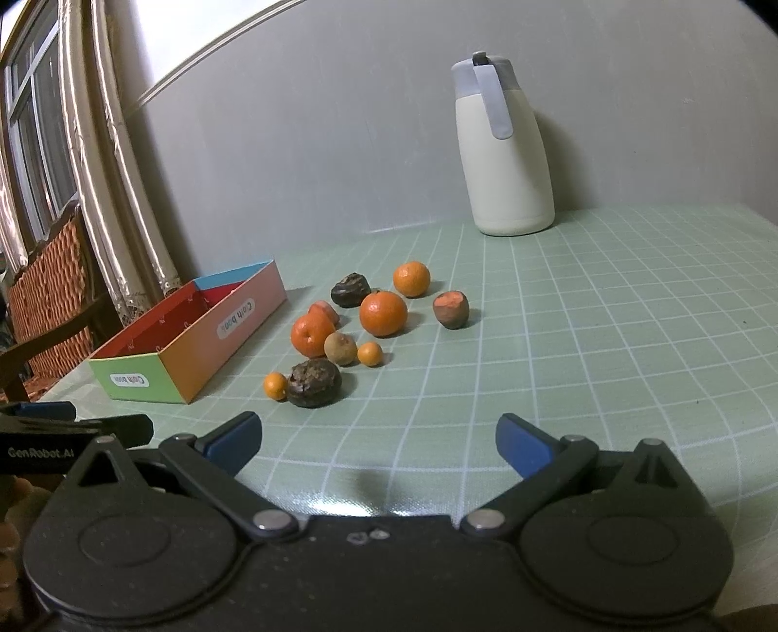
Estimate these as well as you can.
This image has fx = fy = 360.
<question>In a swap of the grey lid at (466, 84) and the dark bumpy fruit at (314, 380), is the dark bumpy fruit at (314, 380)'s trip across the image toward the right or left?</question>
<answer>right</answer>
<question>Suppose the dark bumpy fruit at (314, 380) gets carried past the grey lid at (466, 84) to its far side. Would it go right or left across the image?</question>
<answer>right</answer>
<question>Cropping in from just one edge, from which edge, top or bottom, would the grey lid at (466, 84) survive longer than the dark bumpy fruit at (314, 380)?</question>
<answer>bottom</answer>
